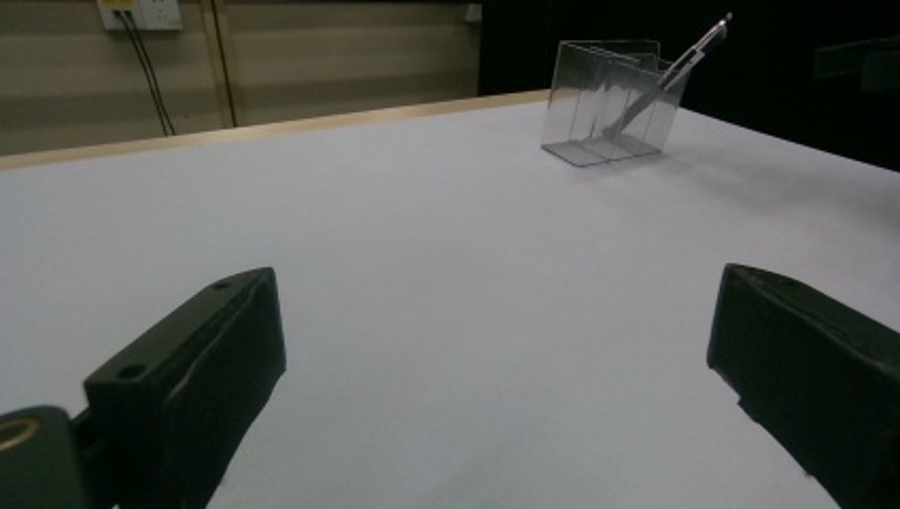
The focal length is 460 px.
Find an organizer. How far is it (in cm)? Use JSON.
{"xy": [610, 100], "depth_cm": 40.2}
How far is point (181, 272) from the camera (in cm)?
25.8
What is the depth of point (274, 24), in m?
1.36
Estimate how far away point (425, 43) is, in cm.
167.9
